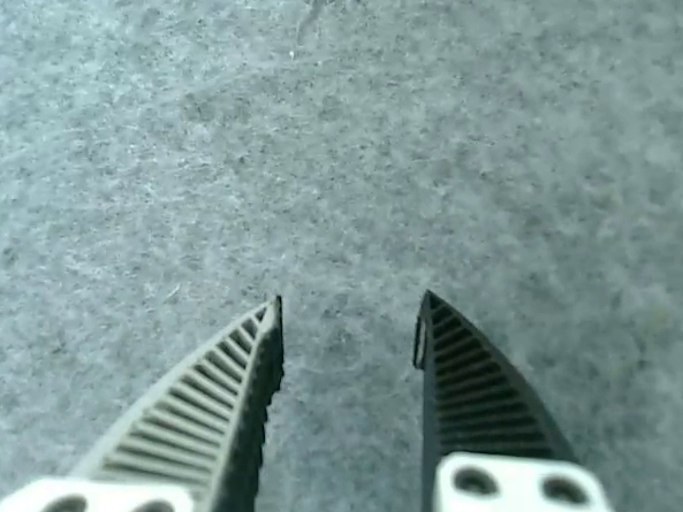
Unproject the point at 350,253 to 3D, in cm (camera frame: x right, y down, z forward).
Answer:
(0.3, -0.1, 14.7)

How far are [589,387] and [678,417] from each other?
0.026m

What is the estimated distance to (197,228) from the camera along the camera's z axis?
148 millimetres

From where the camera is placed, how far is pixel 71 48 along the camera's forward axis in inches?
6.19

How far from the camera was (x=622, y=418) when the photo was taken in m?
0.140

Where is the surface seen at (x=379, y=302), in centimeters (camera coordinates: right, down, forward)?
(1.1, 1.3, 14.5)

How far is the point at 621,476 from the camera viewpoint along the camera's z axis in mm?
138

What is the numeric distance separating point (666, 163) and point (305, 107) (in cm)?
10.8

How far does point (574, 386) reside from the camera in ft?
0.465

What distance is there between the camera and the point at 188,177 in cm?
15.1

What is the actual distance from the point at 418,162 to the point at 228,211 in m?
0.057

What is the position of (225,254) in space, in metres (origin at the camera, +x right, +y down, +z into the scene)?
(-0.033, 0.000, 0.147)

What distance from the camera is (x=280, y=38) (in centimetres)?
15.9

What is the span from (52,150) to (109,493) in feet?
0.373

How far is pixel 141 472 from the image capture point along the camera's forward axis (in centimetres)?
8.1

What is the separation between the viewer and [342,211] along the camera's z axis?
0.150 metres

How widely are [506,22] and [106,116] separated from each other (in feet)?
0.408

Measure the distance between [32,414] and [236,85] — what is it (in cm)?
10.8
